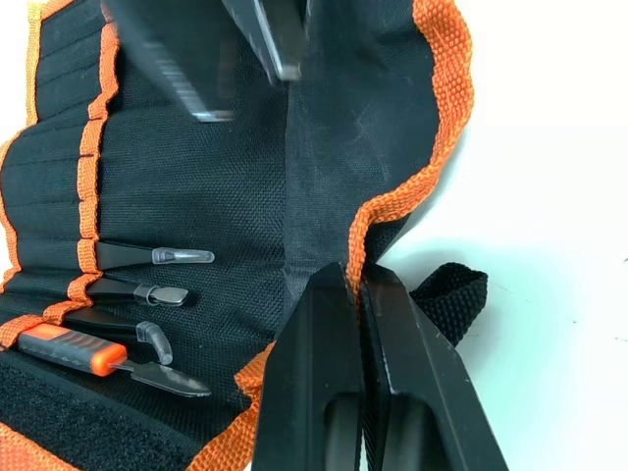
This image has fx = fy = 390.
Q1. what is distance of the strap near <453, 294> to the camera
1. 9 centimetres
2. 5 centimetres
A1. 1.

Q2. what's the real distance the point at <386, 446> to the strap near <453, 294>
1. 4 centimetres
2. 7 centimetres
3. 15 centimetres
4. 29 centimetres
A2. 1.

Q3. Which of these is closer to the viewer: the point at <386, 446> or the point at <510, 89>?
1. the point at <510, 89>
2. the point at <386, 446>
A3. 2.

